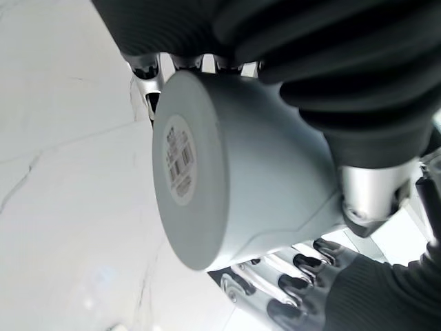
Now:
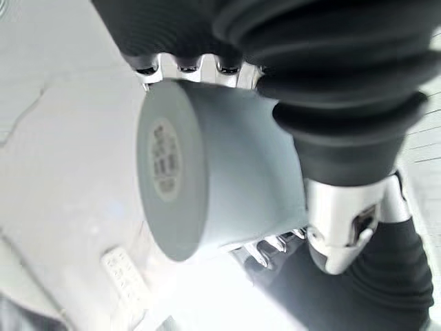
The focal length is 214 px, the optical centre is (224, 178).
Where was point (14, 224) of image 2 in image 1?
out of view
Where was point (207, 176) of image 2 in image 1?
moved
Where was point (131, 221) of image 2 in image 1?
[128, 290]
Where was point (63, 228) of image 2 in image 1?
[52, 312]
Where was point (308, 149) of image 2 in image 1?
moved
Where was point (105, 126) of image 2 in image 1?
[95, 190]
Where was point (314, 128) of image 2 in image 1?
on the gripper
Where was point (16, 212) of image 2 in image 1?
[0, 300]
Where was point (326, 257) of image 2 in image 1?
on the gripper
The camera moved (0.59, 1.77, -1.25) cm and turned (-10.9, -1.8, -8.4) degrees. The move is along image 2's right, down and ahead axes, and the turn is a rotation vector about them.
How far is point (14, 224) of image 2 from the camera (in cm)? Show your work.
In image 1: out of view, so can't triangulate
Estimated depth ≈ 49.1 cm
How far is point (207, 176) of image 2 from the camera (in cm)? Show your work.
In image 1: it moved, so can't triangulate
Estimated depth ≈ 8.8 cm
